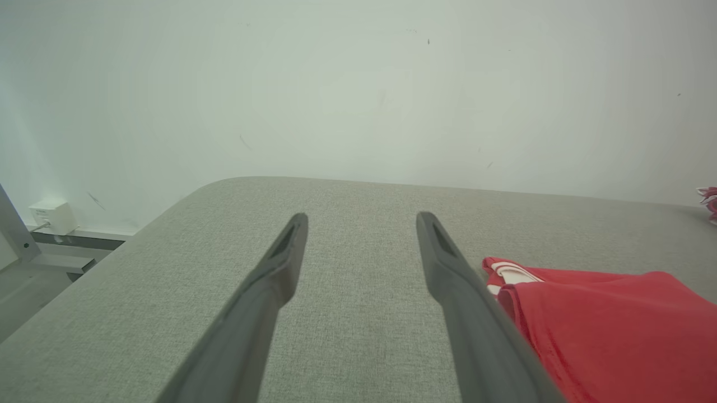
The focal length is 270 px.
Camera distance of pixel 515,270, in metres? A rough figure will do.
0.25 meters

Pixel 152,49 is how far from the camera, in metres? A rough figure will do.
0.57 meters

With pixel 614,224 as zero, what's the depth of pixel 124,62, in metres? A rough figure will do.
0.19 meters

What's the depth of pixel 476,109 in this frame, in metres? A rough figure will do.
0.59 meters

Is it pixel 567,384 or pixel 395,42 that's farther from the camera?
Pixel 395,42

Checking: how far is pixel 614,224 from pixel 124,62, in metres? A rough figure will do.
0.99 meters

